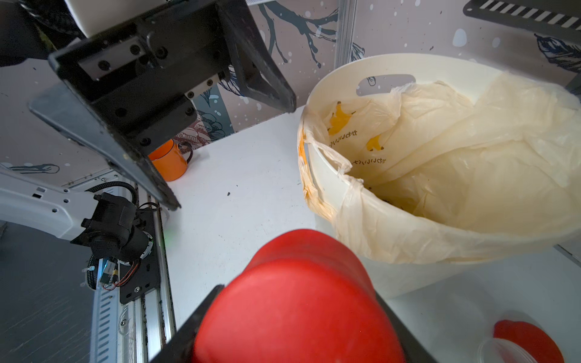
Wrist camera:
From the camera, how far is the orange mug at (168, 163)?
53.3 centimetres
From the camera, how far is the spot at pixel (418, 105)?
32.5 centimetres
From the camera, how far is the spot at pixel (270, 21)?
59.0 centimetres
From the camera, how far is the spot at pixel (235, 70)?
17.5 centimetres
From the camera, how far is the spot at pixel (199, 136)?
70.5 centimetres
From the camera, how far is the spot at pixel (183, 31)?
13.2 centimetres
